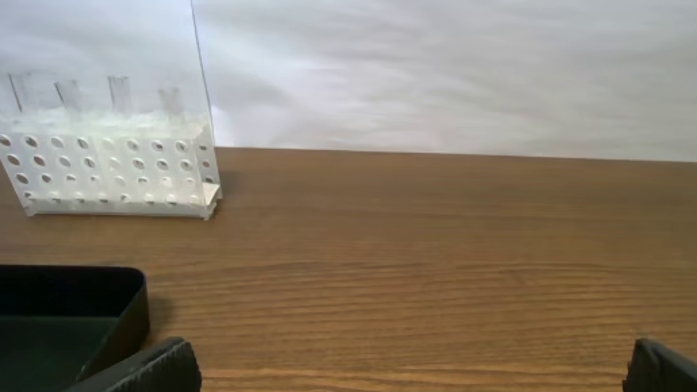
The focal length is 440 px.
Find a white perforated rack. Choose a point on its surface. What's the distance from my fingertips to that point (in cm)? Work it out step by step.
Where the fingertips would meet: at (415, 361), depth ≈ 9.8 cm
White perforated rack: at (98, 164), depth ≈ 40.7 cm
Ahead = object depth - fingertip depth = 40.7 - 9.8 = 30.9 cm
Right of the fingertips ≈ -29.3 cm
Down from the fingertips ≈ -9.0 cm
Distance = sqrt(ahead^2 + right^2 + down^2) = sqrt(30.9^2 + (-29.3)^2 + (-9.0)^2) = 43.5 cm
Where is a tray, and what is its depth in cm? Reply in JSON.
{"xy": [62, 312], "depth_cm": 31.9}
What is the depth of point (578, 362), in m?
0.324
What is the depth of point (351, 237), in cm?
44.2
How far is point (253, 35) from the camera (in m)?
0.532
